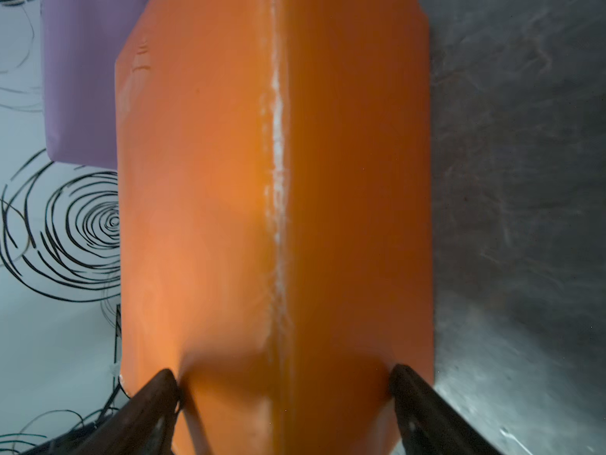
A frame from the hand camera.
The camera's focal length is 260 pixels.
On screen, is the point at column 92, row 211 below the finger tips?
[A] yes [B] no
[B]

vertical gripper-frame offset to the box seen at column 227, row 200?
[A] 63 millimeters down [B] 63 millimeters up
[B]

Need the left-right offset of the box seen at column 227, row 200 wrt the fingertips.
17 millimeters left

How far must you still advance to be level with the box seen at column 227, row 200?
6 millimeters

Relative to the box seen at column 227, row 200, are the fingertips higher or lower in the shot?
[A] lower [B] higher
[A]

